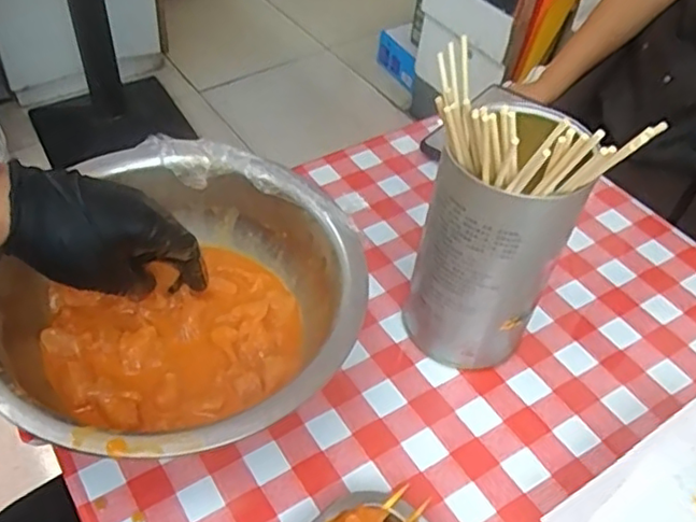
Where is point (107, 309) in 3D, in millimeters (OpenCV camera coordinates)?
(-189, 38, 497)

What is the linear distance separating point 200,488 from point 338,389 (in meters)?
0.124

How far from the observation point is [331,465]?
46.1 cm

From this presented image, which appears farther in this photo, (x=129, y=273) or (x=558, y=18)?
(x=558, y=18)

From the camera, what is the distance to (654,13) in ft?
3.389

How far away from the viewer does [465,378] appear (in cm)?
52.2

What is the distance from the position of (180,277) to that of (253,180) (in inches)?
3.77

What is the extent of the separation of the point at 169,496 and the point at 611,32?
37.65 inches

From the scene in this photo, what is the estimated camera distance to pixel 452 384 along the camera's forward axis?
1.695ft

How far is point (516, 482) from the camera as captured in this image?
47.1cm

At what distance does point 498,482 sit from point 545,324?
14.9 centimetres

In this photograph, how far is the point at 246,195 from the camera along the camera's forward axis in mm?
531

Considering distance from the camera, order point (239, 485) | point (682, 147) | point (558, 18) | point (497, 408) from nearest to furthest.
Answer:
point (239, 485)
point (497, 408)
point (682, 147)
point (558, 18)

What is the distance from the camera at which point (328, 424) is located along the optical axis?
480 mm

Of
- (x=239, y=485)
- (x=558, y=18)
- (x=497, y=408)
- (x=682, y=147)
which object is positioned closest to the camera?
(x=239, y=485)

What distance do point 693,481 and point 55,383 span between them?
0.431m

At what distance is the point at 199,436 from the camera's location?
36.4cm

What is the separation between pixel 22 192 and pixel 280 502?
0.263m

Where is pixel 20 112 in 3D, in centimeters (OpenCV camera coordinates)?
(-104.3, -47.4, 201.1)

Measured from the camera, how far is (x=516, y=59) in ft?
4.882

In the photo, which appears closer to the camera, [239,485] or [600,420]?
[239,485]

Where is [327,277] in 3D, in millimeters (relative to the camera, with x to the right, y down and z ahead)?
(-17, 12, 499)

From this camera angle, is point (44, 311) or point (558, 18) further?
point (558, 18)
